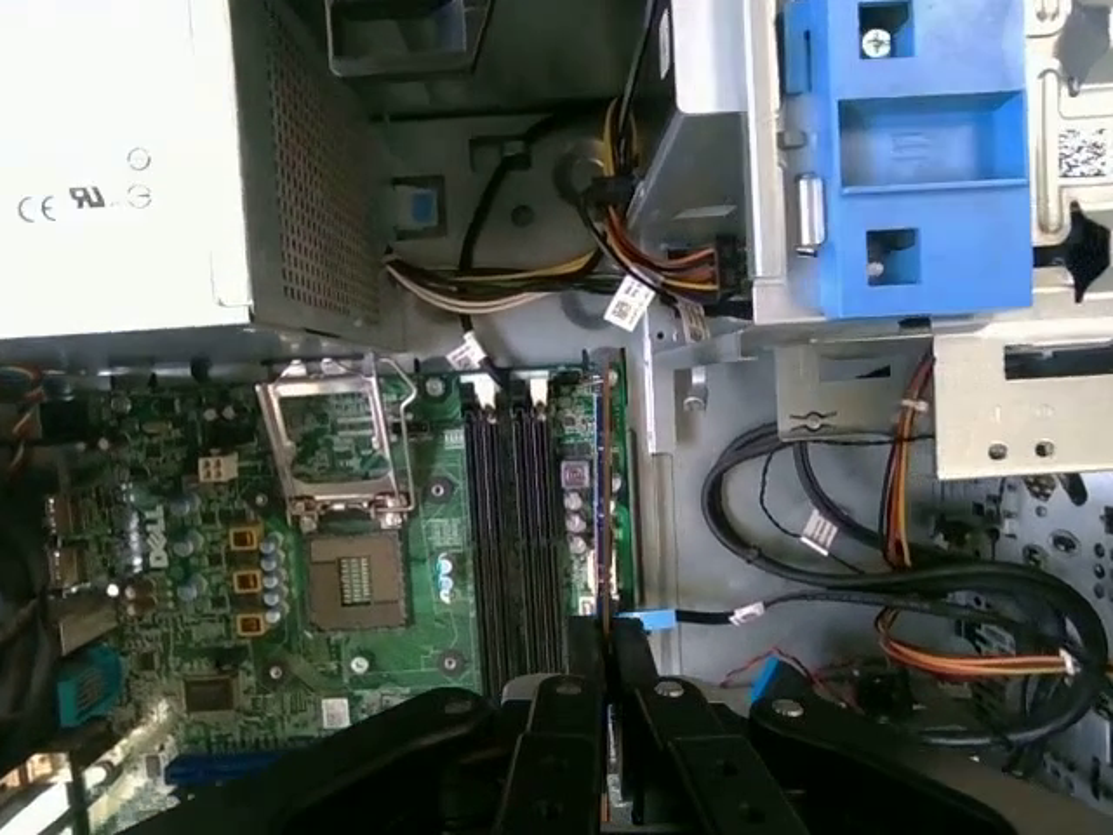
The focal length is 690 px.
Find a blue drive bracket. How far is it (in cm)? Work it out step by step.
Location: (905, 157)
Edges: (812, 159), (1026, 152)
Apparent size = √((1026 - 812)² + (159 - 152)²) = 214 px
True size ≈ 4.1 cm
Distance from the camera = focal length × true size / apparent size = 690 × 4.1 / 214 = 13.2 cm
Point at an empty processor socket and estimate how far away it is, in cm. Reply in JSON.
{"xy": [357, 583], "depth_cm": 29.0}
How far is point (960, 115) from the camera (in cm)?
13.5
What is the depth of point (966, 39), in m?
0.130
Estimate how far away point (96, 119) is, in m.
0.141
